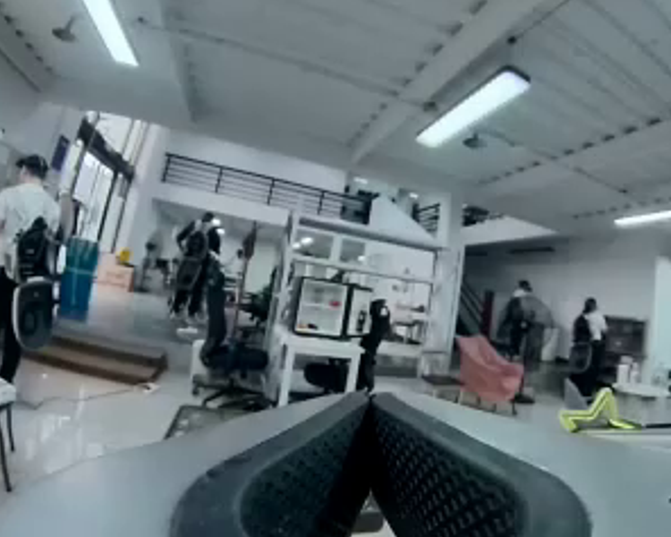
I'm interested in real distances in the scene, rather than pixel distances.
what is distance between the point at [472, 23] and the point at [570, 245]
Answer in a sentence.
That's roughly 5.18 m.

what is distance between the point at [255, 71] and the point at [82, 91]
Answer in a sentence.
That's roughly 2.21 m.

what is distance between the point at [153, 191] and the point at [327, 327]
Answer in a sentence.
That's roughly 4.78 m.

